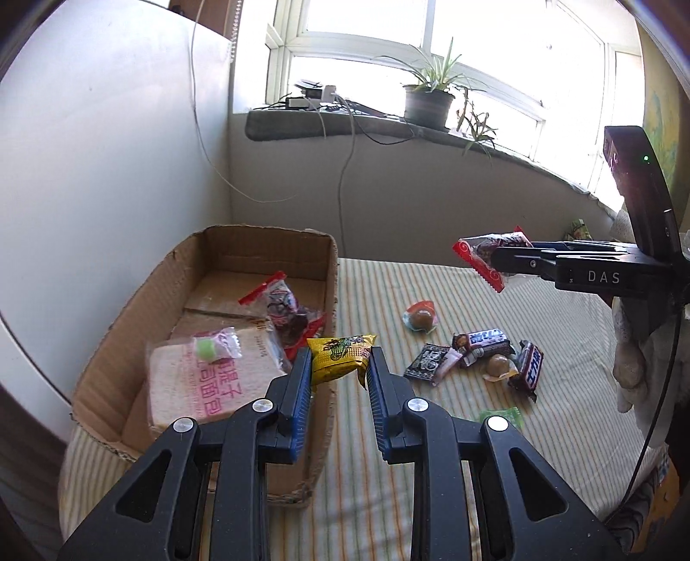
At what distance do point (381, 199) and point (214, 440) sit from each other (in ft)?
2.191

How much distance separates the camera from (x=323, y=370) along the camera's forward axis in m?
0.106

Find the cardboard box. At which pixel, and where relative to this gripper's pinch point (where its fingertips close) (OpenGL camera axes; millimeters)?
(181, 276), offset (-172, 46, -122)

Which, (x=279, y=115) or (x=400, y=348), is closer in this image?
(x=400, y=348)

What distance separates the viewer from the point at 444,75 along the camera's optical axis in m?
0.506

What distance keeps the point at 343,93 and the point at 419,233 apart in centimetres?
92.6

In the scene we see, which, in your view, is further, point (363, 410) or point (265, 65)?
point (265, 65)

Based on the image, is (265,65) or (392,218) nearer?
(392,218)

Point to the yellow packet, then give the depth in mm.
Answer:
(340, 359), 106 mm

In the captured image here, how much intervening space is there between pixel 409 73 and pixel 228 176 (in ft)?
3.720

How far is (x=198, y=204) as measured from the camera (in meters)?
0.454

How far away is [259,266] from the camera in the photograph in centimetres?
31.4

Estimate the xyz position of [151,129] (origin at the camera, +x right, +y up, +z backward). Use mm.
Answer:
(-257, 214, -246)

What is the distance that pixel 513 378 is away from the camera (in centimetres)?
21.4

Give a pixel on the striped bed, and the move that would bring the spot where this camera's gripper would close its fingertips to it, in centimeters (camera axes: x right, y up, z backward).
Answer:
[375, 496], offset (2.4, -10.8, -0.8)

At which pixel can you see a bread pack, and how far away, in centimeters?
[202, 379], 15.5 centimeters

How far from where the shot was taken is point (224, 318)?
253 mm

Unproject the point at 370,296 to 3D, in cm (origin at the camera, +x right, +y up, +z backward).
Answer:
(3.6, -1.1, -31.2)

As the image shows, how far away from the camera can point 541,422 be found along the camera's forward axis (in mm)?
182

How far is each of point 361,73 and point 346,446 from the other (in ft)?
4.814

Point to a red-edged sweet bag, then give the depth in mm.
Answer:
(285,311), 226 mm

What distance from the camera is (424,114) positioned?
55.8cm
